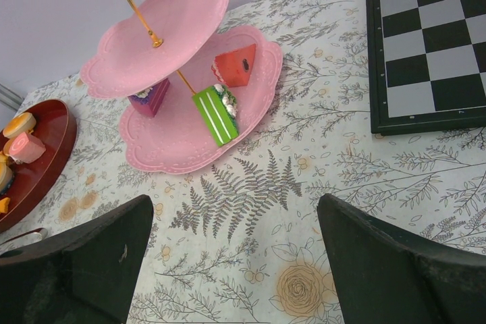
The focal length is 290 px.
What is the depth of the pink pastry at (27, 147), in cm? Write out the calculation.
Real size ≈ 5.2 cm
Endpoints: (19, 161), (34, 137)
Apparent size = √((34 − 19)² + (161 − 137)²) = 28 px
Distance = focal length × real size / apparent size = 290 × 5.2 / 28 = 53.9 cm
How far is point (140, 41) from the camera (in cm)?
36.9
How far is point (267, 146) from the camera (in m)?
0.335
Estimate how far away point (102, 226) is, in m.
0.099
